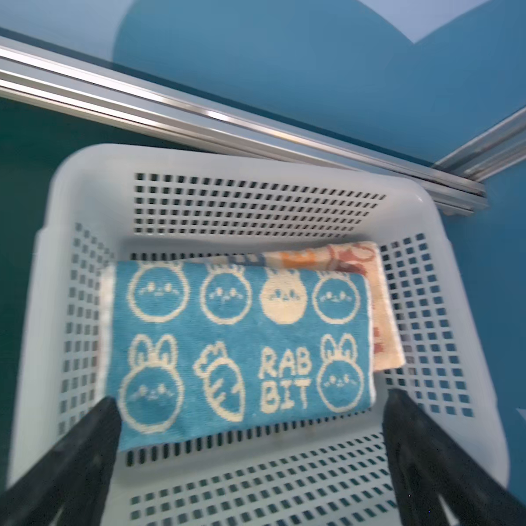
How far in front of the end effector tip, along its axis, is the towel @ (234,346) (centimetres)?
That'd be 12.8 centimetres.
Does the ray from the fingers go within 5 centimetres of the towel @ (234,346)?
No
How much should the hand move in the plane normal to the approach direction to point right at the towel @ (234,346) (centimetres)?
It's 0.2 centimetres left and 10.1 centimetres down.
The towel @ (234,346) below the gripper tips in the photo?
No.
